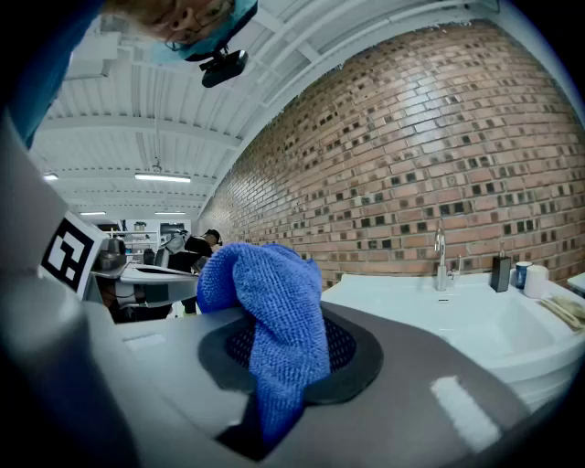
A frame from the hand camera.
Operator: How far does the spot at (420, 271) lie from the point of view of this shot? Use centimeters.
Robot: roughly 48.8 cm
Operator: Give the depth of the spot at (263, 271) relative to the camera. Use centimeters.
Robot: roughly 6.4 cm
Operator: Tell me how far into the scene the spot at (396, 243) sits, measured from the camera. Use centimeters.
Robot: roughly 57.2 cm
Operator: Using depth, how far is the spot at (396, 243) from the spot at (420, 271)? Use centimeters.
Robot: roughly 17.5 cm
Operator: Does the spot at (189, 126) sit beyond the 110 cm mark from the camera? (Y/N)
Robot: Y
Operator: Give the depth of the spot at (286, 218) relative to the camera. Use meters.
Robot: roughly 1.146 m
